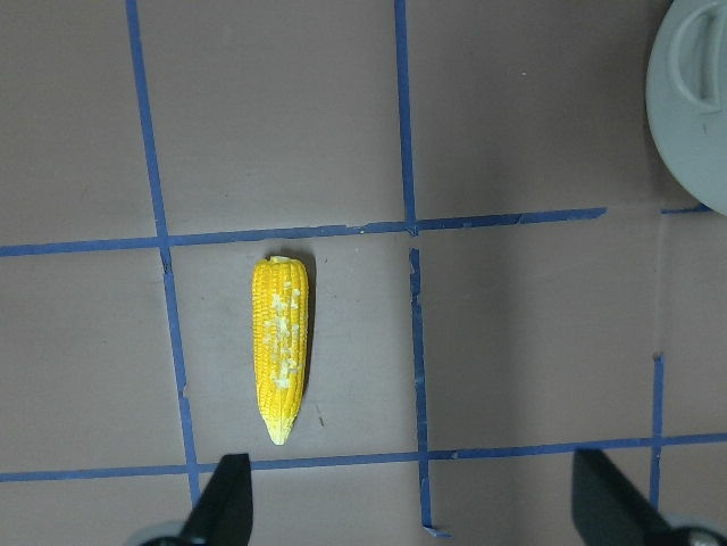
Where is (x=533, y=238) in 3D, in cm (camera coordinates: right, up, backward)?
(15.9, 3.5, -50.3)

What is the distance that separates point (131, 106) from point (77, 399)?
0.975 feet

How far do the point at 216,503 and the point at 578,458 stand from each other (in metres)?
0.09

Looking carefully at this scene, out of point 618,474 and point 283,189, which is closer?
point 618,474

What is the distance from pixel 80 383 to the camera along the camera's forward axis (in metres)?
0.53

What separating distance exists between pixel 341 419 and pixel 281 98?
1.043ft

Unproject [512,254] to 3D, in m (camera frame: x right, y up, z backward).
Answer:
(0.141, 0.020, -0.507)

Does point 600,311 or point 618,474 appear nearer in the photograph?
point 618,474

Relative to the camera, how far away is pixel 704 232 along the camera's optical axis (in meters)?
0.50

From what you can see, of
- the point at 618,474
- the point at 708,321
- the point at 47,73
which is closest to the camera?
the point at 618,474

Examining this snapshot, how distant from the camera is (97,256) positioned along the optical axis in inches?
20.05

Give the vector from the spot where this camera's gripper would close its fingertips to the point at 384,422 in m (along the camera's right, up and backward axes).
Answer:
(0.006, -0.093, -0.379)

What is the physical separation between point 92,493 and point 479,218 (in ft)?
1.61

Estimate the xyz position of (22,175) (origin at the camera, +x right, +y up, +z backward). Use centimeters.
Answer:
(-32.5, 9.4, -49.5)

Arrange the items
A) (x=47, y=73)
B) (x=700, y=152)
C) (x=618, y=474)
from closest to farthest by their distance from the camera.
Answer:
(x=618, y=474)
(x=700, y=152)
(x=47, y=73)

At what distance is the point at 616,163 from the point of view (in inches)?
19.32

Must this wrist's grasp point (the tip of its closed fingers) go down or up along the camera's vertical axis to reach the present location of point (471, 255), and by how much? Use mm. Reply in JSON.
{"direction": "up", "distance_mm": 77}

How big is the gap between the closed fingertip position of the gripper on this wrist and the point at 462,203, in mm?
369

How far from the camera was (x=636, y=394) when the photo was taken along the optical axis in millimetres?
531

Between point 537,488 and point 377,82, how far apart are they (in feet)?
1.44

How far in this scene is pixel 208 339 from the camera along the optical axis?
52.5cm

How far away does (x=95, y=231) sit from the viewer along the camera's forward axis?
1.656ft

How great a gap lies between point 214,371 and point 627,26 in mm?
505

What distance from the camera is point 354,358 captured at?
527mm

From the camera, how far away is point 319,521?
55.9 cm

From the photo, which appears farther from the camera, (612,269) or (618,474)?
(612,269)

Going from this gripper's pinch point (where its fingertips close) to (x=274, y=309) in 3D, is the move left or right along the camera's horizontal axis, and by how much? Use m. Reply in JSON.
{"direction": "left", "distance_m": 0.095}
